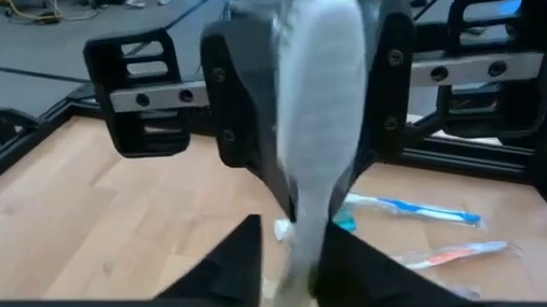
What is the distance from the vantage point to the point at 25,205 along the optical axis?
37.9 centimetres

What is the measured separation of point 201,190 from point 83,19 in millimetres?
3854

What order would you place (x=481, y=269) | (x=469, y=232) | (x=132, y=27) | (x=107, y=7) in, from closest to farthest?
(x=481, y=269), (x=469, y=232), (x=132, y=27), (x=107, y=7)

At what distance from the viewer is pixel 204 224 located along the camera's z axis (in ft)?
1.275

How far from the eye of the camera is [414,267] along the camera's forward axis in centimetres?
37.0

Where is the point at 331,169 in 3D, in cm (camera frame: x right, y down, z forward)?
(1.3, 0.4, 7.7)

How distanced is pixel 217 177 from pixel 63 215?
0.615 ft

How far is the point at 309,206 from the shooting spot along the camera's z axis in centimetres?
8.2

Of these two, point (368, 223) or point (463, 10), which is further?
point (368, 223)

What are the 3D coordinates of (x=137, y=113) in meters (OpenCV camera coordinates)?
(-0.067, -0.019, 0.167)

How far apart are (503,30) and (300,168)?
119 mm

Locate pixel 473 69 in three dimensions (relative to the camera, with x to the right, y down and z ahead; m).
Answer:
(0.077, -0.032, 0.141)

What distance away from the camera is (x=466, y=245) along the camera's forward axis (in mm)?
404

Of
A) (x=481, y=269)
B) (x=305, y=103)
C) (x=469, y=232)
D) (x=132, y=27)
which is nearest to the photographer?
(x=305, y=103)

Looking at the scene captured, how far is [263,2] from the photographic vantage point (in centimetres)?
12.1

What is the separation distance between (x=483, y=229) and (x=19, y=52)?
3372 millimetres

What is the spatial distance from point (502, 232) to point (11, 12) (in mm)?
4507

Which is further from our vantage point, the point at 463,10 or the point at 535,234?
the point at 535,234

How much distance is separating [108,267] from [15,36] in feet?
11.822

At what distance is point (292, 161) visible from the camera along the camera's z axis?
0.249 feet

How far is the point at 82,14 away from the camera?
11.989 feet

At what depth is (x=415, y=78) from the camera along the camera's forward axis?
143mm

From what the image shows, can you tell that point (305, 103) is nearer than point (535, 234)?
Yes
